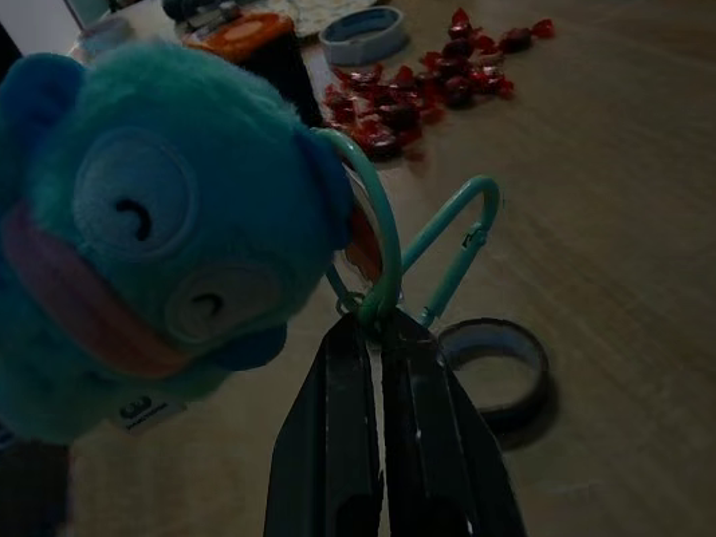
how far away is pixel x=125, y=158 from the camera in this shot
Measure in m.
0.091
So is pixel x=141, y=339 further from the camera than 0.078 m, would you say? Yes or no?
yes
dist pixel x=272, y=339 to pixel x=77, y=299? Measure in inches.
1.5
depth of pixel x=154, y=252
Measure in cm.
9.2
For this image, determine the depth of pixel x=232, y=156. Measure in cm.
9.4
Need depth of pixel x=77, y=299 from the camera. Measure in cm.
9.5
